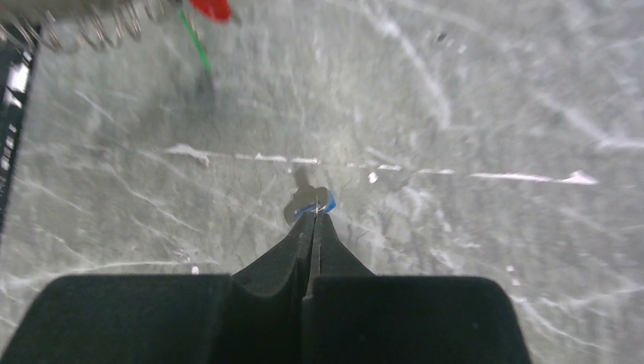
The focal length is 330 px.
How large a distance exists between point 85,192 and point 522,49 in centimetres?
35.2

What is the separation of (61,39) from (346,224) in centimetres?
25.5

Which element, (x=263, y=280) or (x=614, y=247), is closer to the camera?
(x=263, y=280)

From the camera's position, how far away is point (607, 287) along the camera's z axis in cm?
24.5

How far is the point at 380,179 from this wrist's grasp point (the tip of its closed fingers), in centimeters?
10.8

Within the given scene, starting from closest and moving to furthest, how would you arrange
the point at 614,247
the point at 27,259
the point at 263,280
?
1. the point at 263,280
2. the point at 27,259
3. the point at 614,247

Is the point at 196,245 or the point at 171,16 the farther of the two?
the point at 171,16

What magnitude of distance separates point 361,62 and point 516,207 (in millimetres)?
163

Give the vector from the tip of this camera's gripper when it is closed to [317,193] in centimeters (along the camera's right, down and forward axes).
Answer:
(-0.2, -0.9, 9.2)

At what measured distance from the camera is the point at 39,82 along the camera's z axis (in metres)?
0.240

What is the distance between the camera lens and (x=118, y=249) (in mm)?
228

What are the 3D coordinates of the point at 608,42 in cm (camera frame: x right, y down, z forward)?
(23.4, -11.5, 27.2)

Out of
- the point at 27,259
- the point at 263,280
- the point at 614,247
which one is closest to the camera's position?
the point at 263,280

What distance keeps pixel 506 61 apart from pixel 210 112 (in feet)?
0.778

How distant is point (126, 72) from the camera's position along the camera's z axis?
245 mm

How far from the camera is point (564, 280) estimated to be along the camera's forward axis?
24.4cm

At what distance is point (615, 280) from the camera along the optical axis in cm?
24.6

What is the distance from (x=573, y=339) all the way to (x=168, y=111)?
34.3 cm

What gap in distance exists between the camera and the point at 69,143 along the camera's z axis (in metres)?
0.236

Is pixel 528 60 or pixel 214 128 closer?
pixel 214 128

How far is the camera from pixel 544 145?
0.842ft

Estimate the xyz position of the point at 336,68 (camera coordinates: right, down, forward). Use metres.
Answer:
(0.006, -0.087, 0.255)

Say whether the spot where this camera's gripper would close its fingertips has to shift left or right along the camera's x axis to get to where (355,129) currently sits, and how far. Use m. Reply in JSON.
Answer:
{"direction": "right", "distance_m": 0.026}

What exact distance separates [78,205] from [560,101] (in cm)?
37.4

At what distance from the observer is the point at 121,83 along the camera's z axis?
0.799 feet

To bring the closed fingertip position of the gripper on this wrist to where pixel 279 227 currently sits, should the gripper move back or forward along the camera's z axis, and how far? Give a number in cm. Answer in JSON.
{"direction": "forward", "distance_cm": 8.8}

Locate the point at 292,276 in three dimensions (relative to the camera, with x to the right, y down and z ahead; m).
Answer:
(-0.008, 0.023, 0.078)
